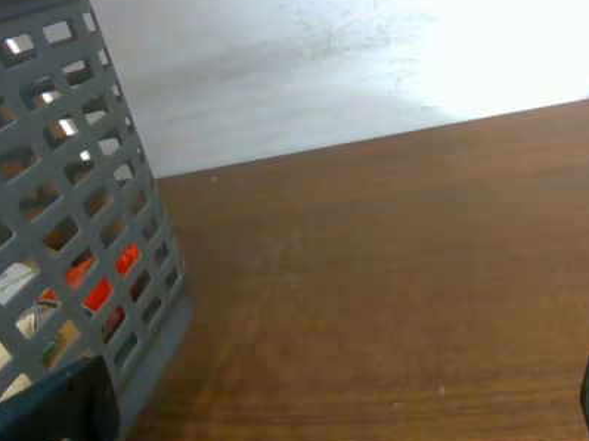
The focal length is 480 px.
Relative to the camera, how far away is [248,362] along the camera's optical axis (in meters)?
0.355

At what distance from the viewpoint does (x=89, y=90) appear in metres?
0.302

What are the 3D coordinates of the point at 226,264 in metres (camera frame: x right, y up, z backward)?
(-0.064, -0.043, -0.478)

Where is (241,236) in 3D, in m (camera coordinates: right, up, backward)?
(-0.054, -0.017, -0.518)

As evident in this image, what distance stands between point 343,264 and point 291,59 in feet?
1.018

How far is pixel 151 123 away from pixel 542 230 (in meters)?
0.550

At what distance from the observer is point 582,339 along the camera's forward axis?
27.3cm

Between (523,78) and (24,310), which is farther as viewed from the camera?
(523,78)

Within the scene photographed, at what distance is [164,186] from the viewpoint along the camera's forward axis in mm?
715

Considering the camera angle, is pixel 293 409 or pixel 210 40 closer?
pixel 293 409

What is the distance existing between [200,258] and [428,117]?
332mm

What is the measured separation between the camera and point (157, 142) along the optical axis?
2.380 feet

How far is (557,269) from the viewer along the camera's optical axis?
32.6 centimetres

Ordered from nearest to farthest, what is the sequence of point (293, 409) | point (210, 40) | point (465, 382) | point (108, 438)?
1. point (108, 438)
2. point (465, 382)
3. point (293, 409)
4. point (210, 40)

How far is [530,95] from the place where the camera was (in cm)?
55.0

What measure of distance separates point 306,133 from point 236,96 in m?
0.104

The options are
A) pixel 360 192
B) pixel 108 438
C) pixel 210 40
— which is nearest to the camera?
pixel 108 438

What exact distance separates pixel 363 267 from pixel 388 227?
5.8 cm

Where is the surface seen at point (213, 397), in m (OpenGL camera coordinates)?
(-0.054, -0.121, -0.338)

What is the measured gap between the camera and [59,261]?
274mm

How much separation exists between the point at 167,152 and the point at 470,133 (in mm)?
434

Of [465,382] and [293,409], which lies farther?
[293,409]

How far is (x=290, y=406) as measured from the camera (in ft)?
1.016
